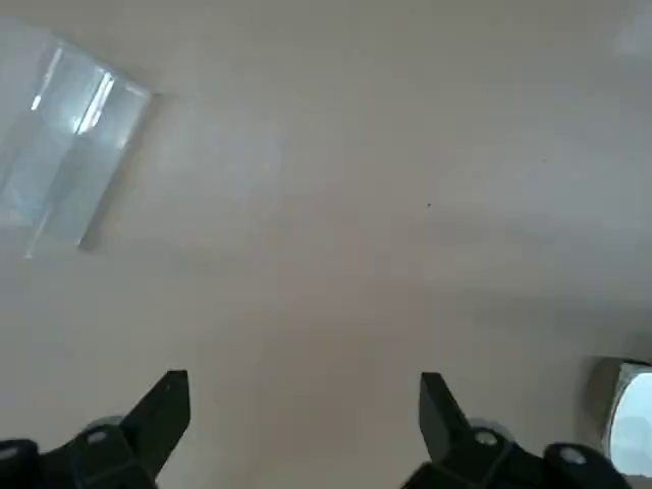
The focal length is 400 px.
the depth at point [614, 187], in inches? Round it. 18 in
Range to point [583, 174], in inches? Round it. 18 in
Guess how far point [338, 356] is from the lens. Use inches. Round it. 20 in
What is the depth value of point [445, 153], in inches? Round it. 18 in
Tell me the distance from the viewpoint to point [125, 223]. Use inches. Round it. 20 in
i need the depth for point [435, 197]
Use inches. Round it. 18 in
